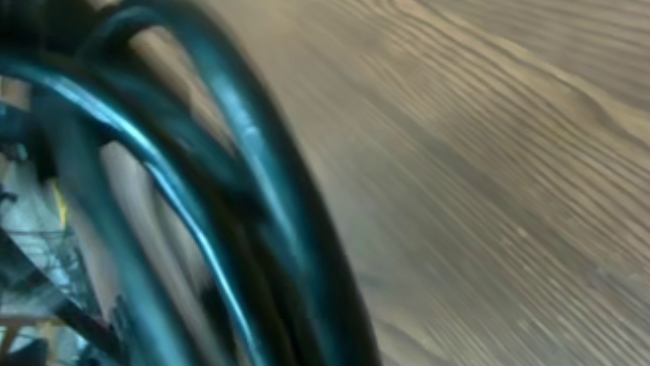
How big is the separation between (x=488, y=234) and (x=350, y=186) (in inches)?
4.85

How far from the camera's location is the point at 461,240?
1.205ft

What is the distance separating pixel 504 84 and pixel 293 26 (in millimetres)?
248

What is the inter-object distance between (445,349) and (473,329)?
0.021 metres

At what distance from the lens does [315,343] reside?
8.1 cm

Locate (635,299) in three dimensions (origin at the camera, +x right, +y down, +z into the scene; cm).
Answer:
(14.1, 5.3, 28.6)

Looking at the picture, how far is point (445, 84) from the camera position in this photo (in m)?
0.411

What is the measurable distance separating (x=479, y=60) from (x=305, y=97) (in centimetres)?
17.0

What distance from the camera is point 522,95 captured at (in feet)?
1.190

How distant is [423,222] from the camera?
1.283 feet

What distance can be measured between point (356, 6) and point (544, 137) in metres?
0.218

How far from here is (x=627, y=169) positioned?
30.5 cm

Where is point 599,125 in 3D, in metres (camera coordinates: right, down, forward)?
(0.141, -0.029, 0.322)

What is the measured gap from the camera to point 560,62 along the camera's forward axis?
0.351 m

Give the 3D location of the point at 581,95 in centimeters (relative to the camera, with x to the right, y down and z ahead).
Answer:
(13.7, -4.6, 33.5)

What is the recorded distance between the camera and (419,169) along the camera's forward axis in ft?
1.334

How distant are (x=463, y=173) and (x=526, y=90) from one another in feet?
0.198

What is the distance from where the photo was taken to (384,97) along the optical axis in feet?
1.477

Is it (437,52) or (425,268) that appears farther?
(437,52)
